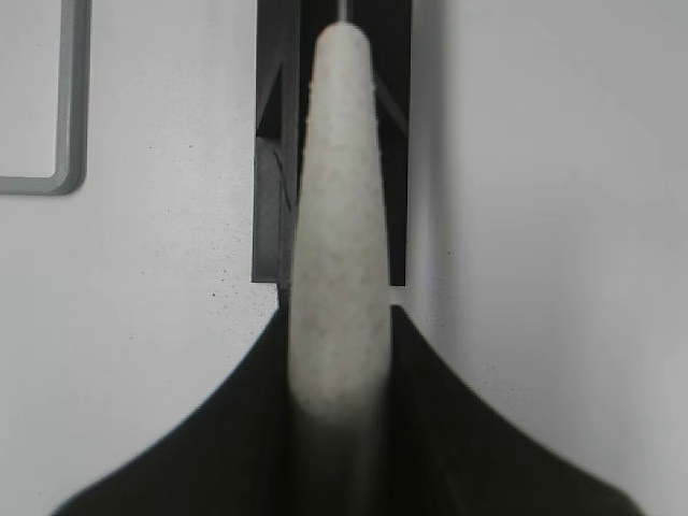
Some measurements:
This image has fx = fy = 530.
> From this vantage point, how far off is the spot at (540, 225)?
Close to 0.270 m.
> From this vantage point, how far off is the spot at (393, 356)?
Close to 0.094 m.
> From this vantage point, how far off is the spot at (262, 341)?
Close to 0.100 m.
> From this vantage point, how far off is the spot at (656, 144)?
Close to 0.269 m.
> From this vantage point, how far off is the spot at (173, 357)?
Close to 0.271 m.
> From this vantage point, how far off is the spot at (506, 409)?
Close to 0.270 m.
